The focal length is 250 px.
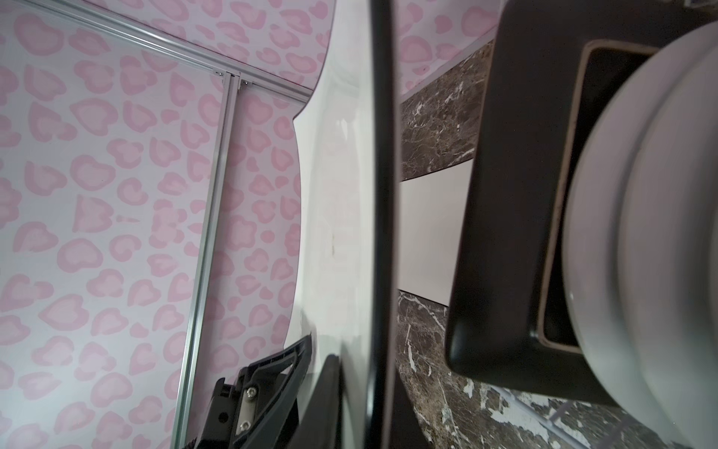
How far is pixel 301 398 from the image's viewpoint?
188mm

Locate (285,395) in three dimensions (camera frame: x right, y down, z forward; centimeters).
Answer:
(-4.4, 9.8, 15.4)

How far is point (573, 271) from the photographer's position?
113 millimetres

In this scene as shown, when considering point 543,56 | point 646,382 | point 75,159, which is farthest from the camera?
point 75,159

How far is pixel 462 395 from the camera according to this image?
0.365 meters

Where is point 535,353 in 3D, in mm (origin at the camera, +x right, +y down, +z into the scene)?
(88, 59, 124)

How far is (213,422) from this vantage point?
0.587 feet

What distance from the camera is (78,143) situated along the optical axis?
0.530 meters

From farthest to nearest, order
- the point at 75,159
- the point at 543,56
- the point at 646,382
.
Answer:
the point at 75,159 > the point at 543,56 > the point at 646,382

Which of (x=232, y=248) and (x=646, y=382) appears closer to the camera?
(x=646, y=382)

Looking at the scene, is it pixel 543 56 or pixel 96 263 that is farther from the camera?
pixel 96 263

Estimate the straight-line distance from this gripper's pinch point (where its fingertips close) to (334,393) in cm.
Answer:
2.4

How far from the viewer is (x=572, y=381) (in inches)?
5.09

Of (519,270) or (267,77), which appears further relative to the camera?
(267,77)

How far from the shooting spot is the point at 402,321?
505 millimetres

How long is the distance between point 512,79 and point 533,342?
124mm

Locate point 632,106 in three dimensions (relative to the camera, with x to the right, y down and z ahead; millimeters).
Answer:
(117, -47, 106)

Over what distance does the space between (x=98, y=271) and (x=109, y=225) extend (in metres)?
0.099

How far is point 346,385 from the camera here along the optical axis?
7.5 centimetres

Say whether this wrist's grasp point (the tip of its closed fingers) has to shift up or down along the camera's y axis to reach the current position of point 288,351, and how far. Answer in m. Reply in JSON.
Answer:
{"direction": "down", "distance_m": 0.033}

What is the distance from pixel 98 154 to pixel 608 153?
80.9cm

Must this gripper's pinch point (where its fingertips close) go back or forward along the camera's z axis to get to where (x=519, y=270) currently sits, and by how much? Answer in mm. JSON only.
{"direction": "forward", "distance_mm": 29}

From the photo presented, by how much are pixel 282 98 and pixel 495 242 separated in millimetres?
716

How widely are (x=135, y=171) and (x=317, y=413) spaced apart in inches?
28.60

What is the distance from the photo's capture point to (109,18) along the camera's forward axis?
20.47 inches

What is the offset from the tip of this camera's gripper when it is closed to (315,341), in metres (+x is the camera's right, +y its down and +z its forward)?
(-0.025, 0.017, 0.062)
